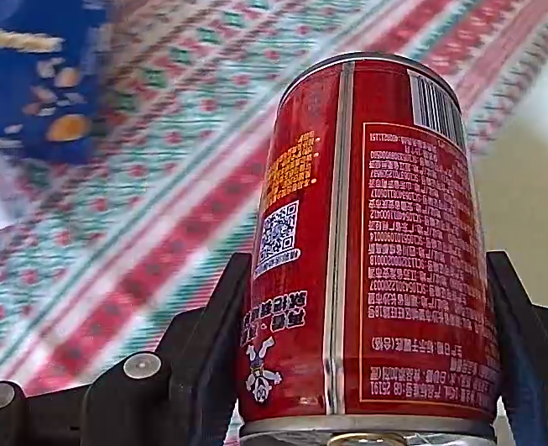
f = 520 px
<question>I need to know if pixel (371,139) is closer than 2 inches to the camera. Write 1 for yes and 0 for no.</question>
<answer>0</answer>
<question>i need the depth for pixel (290,323)
Measure in inches.</question>
<answer>3.4 inches</answer>
<question>Range to pixel (330,365)? Measure in inches.</question>
<answer>3.1 inches</answer>
<question>Pixel (293,221) — depth? Measure in inches.</question>
<answer>3.8 inches</answer>
